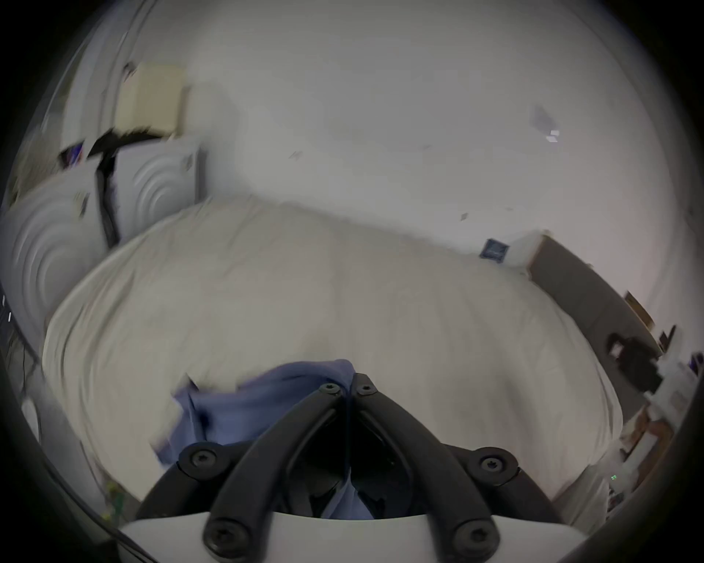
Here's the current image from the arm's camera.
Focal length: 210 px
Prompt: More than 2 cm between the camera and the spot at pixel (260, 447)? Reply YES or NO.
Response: YES

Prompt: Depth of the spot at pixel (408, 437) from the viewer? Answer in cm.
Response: 5.4 cm

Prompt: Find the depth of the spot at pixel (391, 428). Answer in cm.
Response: 6.0 cm

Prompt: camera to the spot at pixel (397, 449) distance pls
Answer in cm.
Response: 5.0 cm

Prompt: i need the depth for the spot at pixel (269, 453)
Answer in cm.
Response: 4.3 cm

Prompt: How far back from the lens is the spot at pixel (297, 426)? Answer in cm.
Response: 5.9 cm

